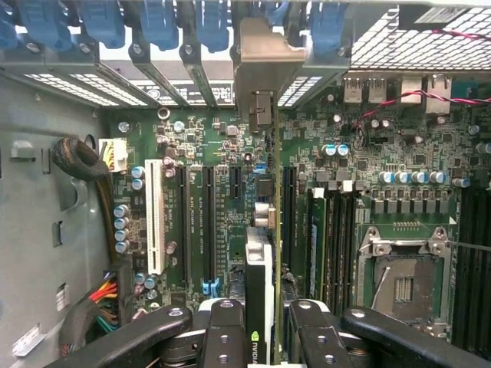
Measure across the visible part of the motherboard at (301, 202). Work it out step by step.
Actual span: about 27.4 cm
Edge pixels: (114, 185), (459, 217)
Apparent span = sqrt((459 - 114)^2 + (217 - 185)^2) = 346 px
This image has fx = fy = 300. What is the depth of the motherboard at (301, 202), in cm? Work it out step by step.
Distance from the camera = focal length * actual span / apparent span = 300 * 27.4 / 346 = 23.8 cm
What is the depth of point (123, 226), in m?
0.227
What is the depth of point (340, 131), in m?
0.232
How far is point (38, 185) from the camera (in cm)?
15.9
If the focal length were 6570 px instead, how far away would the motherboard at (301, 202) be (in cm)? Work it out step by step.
Distance from the camera = focal length * actual span / apparent span = 6570 * 27.4 / 346 = 520.3 cm
